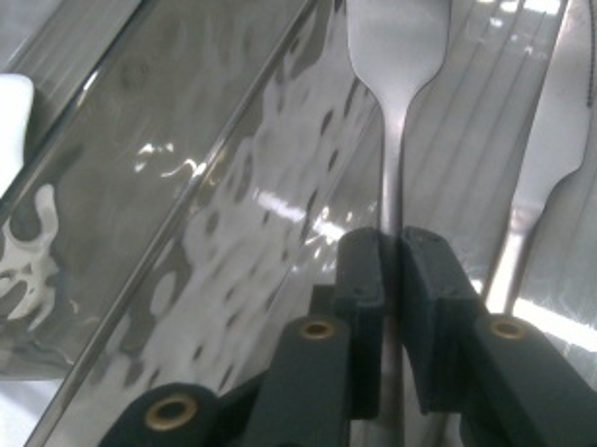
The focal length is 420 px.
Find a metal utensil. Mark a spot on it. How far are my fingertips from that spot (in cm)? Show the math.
Where the fingertips would meet: at (384, 258), depth ≈ 11.2 cm
Metal utensil: at (557, 142), depth ≈ 16.4 cm
Ahead = object depth - fingertip depth = 16.4 - 11.2 = 5.2 cm
Right of the fingertips ≈ 7.1 cm
Down from the fingertips ≈ -4.2 cm
Straight-line distance = sqrt(ahead^2 + right^2 + down^2) = sqrt(5.2^2 + 7.1^2 + (-4.2)^2) = 9.8 cm
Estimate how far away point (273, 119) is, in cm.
18.6
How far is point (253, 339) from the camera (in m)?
0.159
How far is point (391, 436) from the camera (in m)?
0.091
